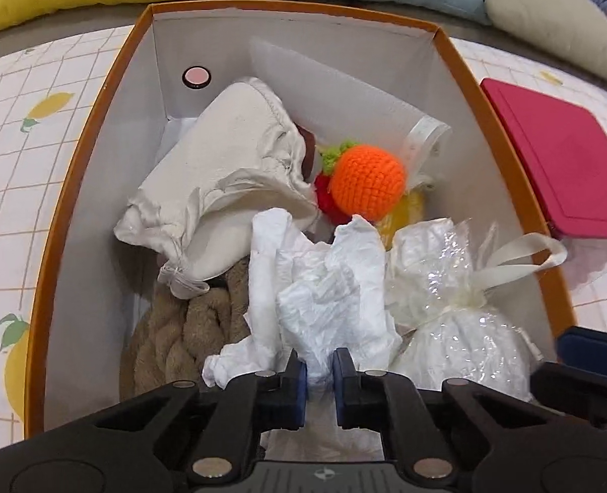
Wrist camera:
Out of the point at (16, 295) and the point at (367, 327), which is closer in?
point at (367, 327)
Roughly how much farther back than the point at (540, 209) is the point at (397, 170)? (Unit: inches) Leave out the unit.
1.4
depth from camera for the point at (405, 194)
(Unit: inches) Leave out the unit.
9.0
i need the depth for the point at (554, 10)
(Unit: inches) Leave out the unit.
17.1
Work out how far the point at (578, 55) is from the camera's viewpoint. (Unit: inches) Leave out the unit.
18.6
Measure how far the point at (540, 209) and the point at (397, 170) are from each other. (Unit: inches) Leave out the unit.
3.1
